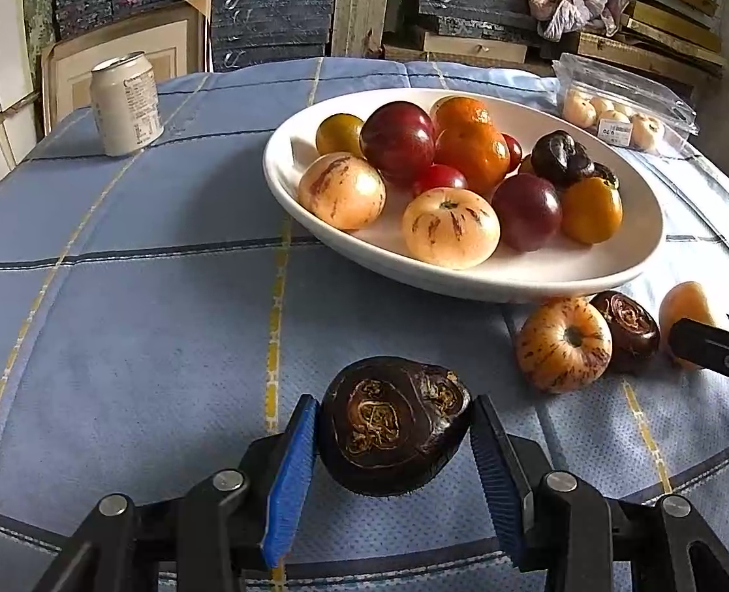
Judging by depth only, is the white drink can at <125, 104> nearer to the viewer than the dark brown fruit at <391, 423>?
no
Please tell me whether the spot at pixel <577, 504> or the spot at pixel <470, 499> is farther from the camera.
the spot at pixel <470, 499>
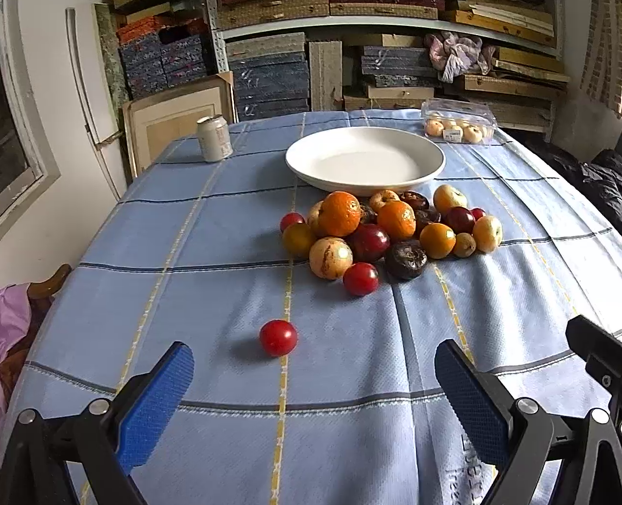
Judging by depth only, is the empty white plate at <366, 166> nearer to the viewer than the table at <197, 239>?
no
Please tell me whether the spot at pixel <339, 137> or the spot at pixel <282, 392> is farther from the camera.
the spot at pixel <339, 137>
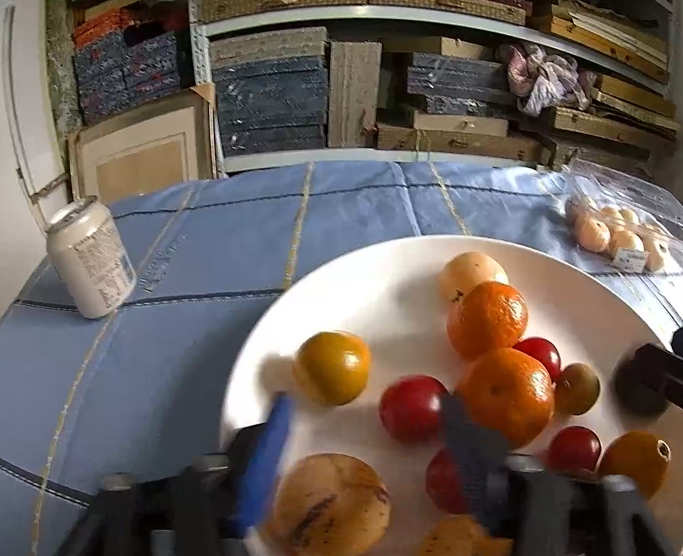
Judging by depth only, is the spot at pixel <415, 506> nearer to the viewer than the white drink can at <91, 260>?
yes
Please tell me whether the white plate at <368, 279> or the spot at pixel <287, 35> is farther from the camera.
the spot at pixel <287, 35>
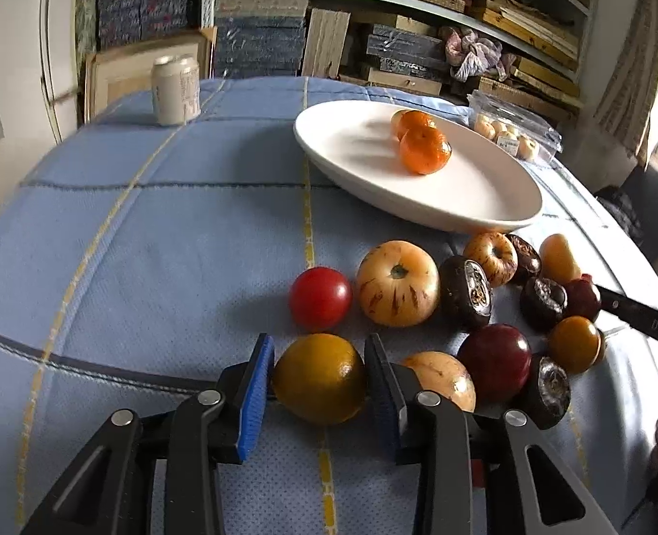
Judging by depth only, is the drink can at <175, 90> nearer to the viewer than the yellow-orange fruit at <320, 385>?
no
Please tell me whether the spot at pixel <458, 82> or the spot at pixel <193, 274> is farther from the camera.
the spot at pixel <458, 82>
